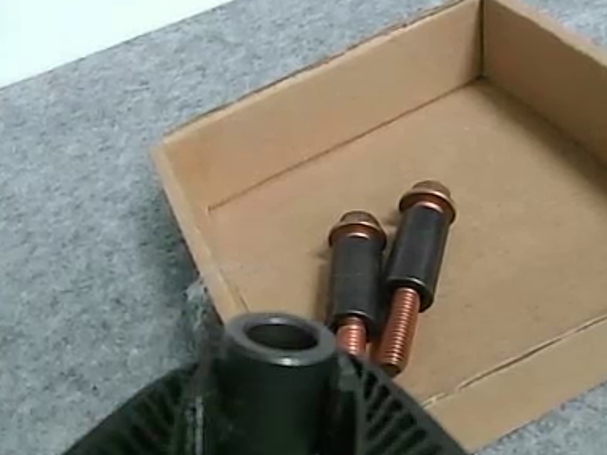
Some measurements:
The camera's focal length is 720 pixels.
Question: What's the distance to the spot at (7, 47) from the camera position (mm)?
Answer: 426 millimeters.

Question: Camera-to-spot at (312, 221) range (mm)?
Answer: 283 millimeters.

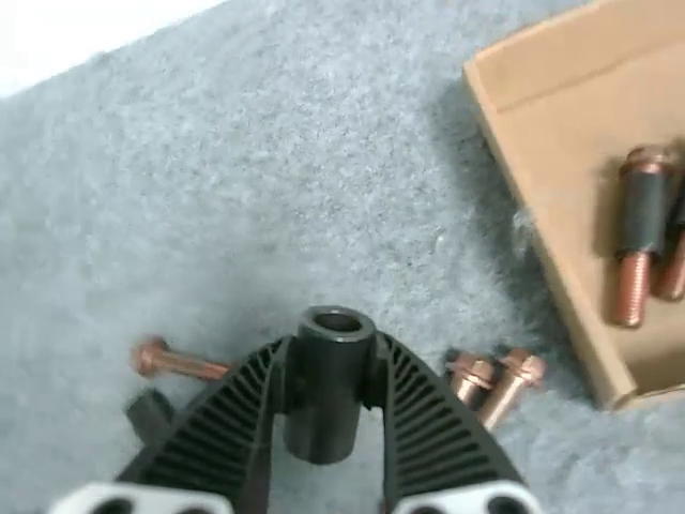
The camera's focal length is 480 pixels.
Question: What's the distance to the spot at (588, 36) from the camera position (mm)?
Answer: 216 millimeters.

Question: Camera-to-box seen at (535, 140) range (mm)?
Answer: 231 millimeters.

